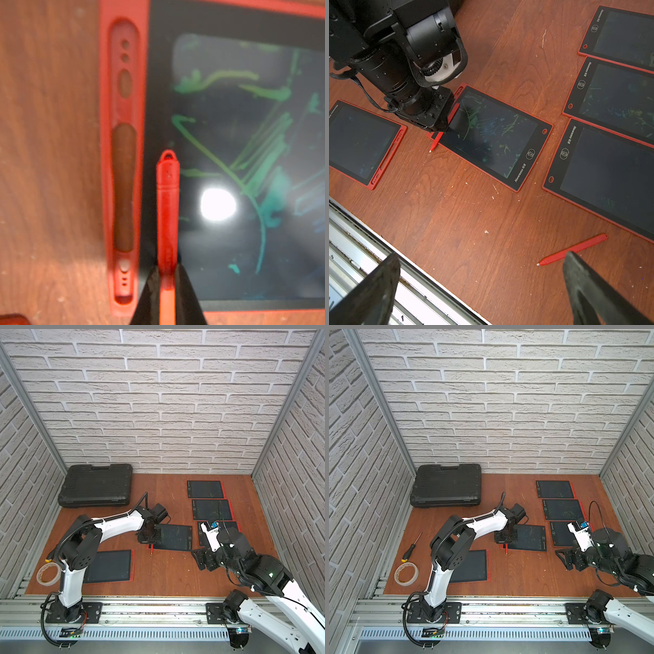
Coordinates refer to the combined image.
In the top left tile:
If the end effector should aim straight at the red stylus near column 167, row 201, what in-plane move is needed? Left 1 mm, up 40 mm
